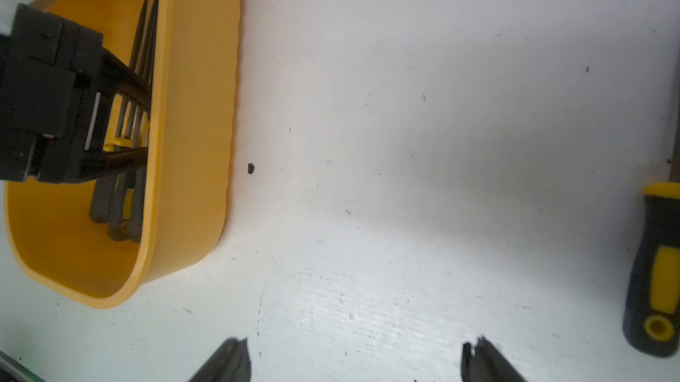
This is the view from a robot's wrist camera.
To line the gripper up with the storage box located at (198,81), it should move 3.4 in left and 1.8 in up.
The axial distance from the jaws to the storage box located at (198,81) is 4.9 in.
